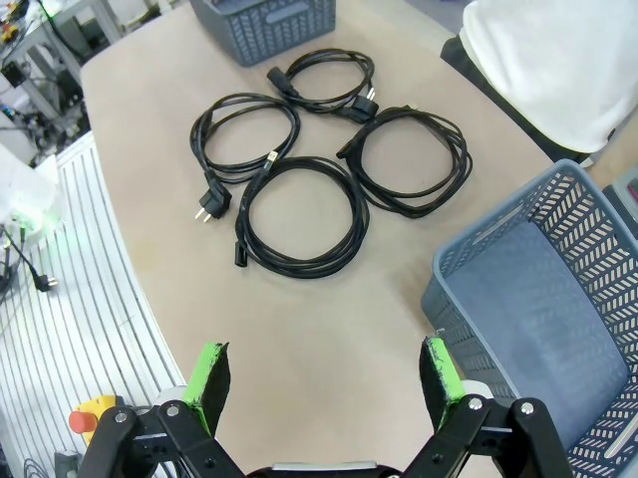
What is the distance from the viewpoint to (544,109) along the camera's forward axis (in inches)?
18.17

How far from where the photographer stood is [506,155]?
1.554ft

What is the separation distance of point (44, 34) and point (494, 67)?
5.424 feet

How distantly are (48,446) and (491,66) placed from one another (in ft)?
3.483

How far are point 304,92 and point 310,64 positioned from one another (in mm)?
68

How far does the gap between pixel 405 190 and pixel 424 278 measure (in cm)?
12.1

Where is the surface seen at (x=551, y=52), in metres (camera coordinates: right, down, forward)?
(0.332, -0.277, 0.388)

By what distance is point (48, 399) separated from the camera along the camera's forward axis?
1.731ft

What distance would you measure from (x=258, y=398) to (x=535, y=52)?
60.1 centimetres

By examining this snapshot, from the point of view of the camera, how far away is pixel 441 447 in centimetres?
7.7

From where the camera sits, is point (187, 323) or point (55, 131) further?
point (55, 131)

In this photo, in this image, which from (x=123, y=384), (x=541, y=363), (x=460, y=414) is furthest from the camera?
(x=123, y=384)

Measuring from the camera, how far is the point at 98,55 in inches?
26.52

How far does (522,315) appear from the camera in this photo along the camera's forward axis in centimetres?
38.8

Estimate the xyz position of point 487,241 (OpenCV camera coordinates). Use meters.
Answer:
(0.196, -0.006, 0.391)

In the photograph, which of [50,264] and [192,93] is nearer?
[192,93]

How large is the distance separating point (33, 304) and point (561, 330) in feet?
3.137

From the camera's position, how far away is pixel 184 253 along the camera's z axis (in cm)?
45.8

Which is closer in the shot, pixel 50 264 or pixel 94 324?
pixel 94 324

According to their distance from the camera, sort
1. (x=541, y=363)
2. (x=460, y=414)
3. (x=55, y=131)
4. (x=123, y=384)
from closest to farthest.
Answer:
(x=460, y=414) < (x=541, y=363) < (x=123, y=384) < (x=55, y=131)

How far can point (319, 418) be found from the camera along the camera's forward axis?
37.0cm

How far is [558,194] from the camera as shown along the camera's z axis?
36.4 centimetres

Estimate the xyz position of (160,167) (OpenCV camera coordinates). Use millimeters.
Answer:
(-246, -122, 516)
